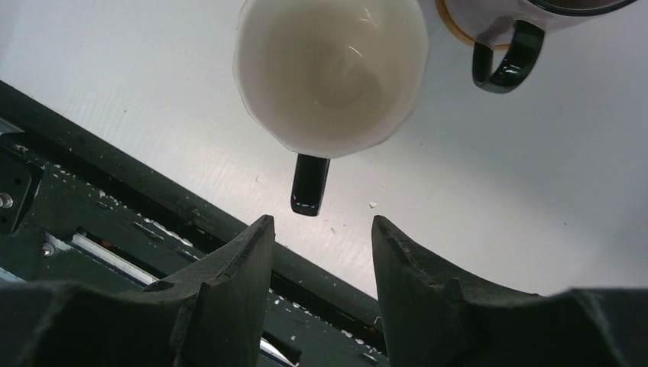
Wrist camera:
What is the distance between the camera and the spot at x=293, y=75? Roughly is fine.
15 cm
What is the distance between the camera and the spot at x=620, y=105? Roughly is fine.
24 cm
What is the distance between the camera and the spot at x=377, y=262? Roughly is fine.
13 cm
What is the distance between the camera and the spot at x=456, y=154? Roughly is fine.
25 cm
